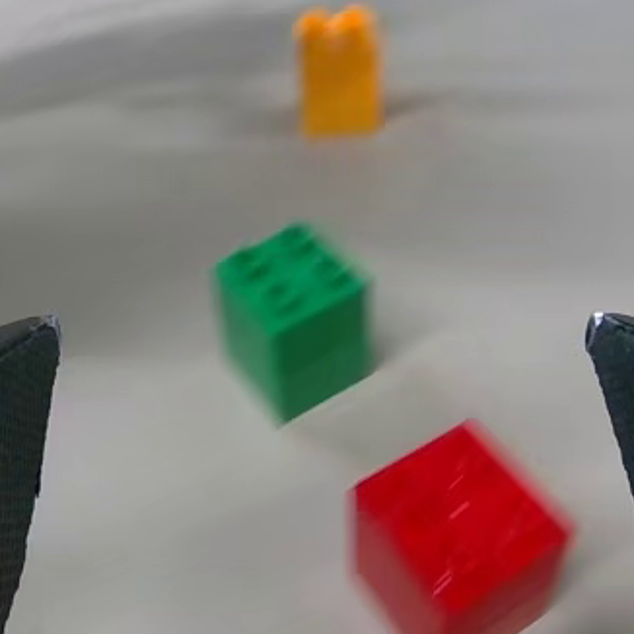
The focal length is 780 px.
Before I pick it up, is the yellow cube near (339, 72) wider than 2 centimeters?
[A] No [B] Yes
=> [B] Yes
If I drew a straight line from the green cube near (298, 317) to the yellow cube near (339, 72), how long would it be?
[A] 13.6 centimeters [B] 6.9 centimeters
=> [A] 13.6 centimeters
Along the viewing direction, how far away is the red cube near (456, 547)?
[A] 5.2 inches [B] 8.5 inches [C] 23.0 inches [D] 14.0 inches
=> [A] 5.2 inches
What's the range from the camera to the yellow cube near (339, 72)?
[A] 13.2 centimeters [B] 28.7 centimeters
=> [B] 28.7 centimeters
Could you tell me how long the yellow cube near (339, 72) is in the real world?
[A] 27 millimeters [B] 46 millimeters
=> [B] 46 millimeters
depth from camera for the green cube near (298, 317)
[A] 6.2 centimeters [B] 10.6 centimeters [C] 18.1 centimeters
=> [C] 18.1 centimeters
